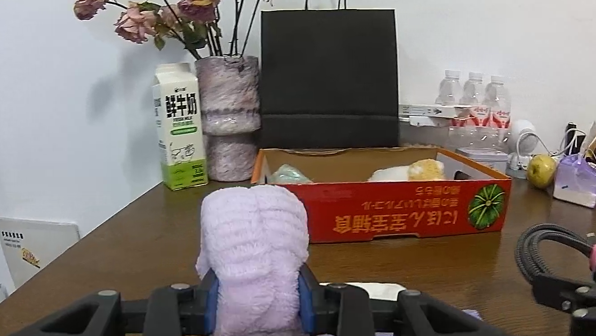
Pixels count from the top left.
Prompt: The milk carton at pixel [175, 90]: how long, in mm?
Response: I'd put the milk carton at pixel [175, 90] at 233 millimeters.

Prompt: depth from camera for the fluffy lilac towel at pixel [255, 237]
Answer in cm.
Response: About 14.2 centimeters.

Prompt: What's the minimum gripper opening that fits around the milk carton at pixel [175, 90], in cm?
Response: That'd be about 8.2 centimeters.

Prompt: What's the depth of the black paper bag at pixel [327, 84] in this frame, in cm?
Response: It's about 57.9 centimeters away.

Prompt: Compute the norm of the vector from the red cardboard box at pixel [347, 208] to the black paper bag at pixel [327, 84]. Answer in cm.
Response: Roughly 31.0 centimeters in a straight line.

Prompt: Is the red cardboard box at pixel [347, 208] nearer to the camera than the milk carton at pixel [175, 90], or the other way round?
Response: The closer one is the red cardboard box.

